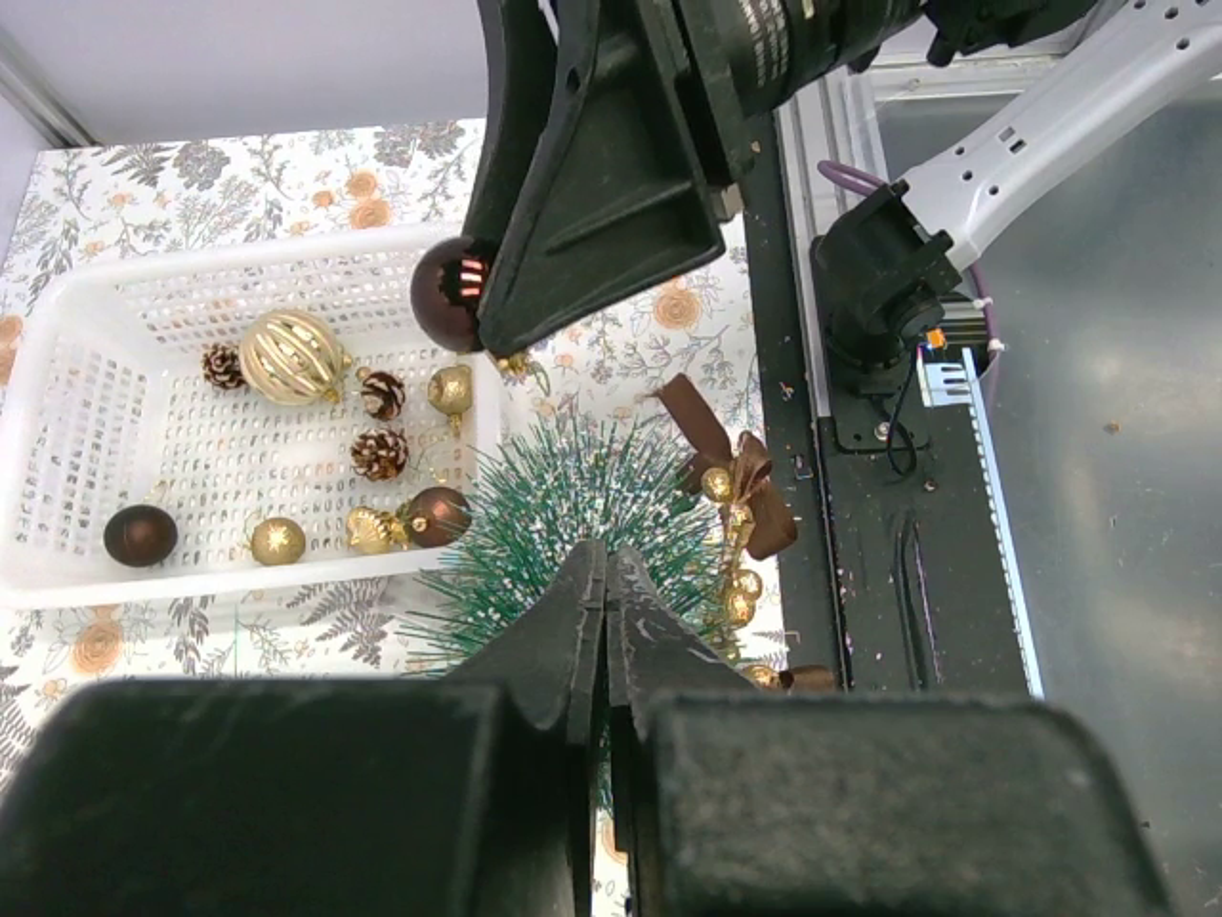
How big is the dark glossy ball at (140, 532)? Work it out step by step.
Actual span ~ 4.6 cm
Opposite edges: (140, 505), (140, 566)
Span in the image = 566 - 505 = 61 px
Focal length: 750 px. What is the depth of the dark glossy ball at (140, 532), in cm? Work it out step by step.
Depth = focal length * actual span / span in the image = 750 * 4.6 / 61 = 56.6 cm
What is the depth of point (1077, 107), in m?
0.42
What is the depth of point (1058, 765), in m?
0.03
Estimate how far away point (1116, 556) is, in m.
0.54
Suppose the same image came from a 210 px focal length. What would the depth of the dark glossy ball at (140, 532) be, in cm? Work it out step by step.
Depth = focal length * actual span / span in the image = 210 * 4.6 / 61 = 15.8 cm
